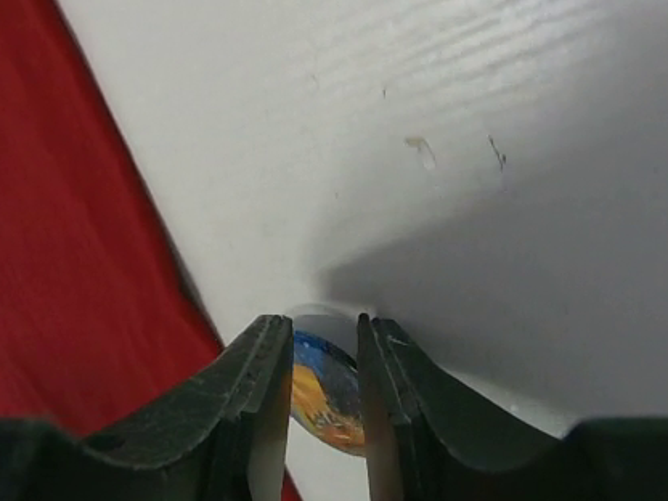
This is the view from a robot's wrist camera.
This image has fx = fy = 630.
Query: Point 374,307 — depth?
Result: approx. 14.9 cm
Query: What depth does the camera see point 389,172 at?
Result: approx. 12.8 cm
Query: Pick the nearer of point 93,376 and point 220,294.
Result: point 220,294
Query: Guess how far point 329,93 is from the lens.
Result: approx. 12.7 cm
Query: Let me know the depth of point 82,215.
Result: approx. 20.7 cm
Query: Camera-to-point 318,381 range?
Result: approx. 16.4 cm
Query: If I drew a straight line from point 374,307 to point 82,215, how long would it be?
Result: approx. 11.2 cm
